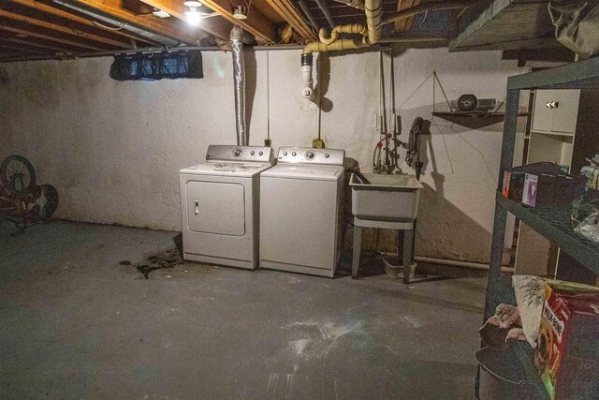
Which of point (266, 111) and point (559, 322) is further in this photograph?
point (266, 111)

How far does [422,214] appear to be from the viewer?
3.69m

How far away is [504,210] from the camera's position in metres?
1.67

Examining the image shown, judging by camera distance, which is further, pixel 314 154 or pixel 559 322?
pixel 314 154

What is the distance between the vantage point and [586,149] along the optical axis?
2.12m

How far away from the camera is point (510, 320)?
1.56m

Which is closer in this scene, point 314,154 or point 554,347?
point 554,347

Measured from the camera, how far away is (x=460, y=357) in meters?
2.22

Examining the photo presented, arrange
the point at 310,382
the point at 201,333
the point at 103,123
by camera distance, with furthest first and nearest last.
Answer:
the point at 103,123
the point at 201,333
the point at 310,382

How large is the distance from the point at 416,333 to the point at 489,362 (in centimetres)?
92

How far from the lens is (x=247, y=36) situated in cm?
363

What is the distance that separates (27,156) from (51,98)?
93 cm

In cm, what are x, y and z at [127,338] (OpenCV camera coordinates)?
(-112, 90, 238)

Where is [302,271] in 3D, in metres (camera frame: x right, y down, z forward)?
(0.03, 0.65, 3.34)

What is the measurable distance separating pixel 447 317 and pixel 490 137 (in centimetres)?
177

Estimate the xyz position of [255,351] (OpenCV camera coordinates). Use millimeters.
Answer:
(-270, 940, 2260)

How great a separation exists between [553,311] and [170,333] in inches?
85.7

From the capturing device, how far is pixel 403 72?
3.49 m

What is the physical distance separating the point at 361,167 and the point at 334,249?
102cm

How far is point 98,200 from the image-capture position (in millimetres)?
4812

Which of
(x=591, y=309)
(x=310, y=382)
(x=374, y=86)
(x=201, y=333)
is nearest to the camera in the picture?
(x=591, y=309)

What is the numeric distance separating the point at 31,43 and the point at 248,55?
2.28m

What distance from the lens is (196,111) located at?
416cm
